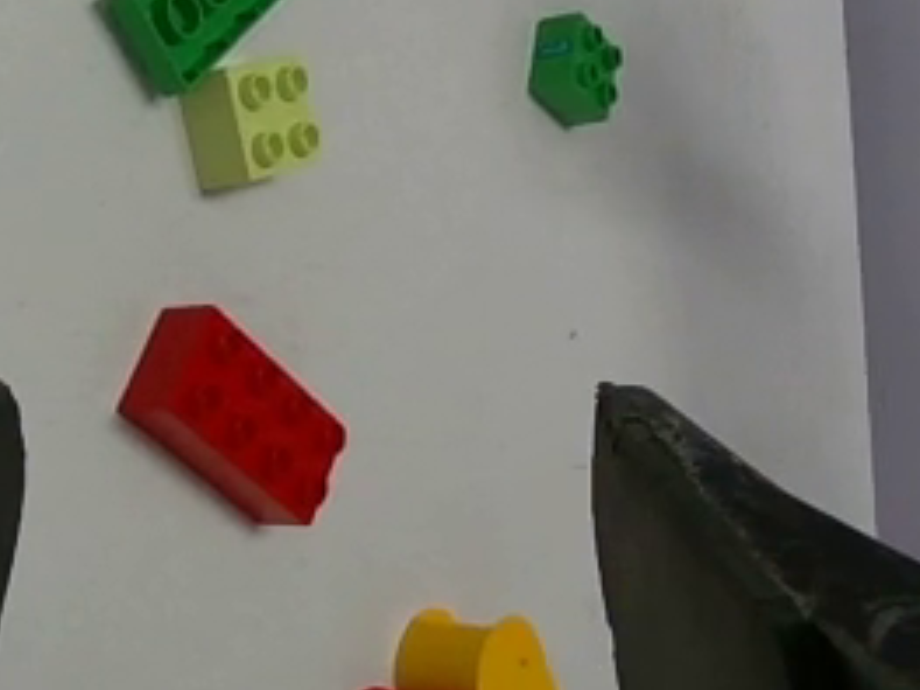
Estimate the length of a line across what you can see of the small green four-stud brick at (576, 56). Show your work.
Real span ≈ 4.3 cm
Edge pixels: (569, 127), (581, 16)
Span in the image = √((581 − 569)² + (127 − 16)²) = 112 px
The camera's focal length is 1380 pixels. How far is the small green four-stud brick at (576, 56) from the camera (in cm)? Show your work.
Distance = focal length × real span ÷ span in the image = 1380 × 4.3 ÷ 112 = 53.0 cm
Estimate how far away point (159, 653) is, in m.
0.354
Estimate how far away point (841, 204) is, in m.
0.801
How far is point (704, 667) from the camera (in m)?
0.100
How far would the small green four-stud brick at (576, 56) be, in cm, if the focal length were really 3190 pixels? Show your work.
Distance = focal length × real span ÷ span in the image = 3190 × 4.3 ÷ 112 = 122.5 cm
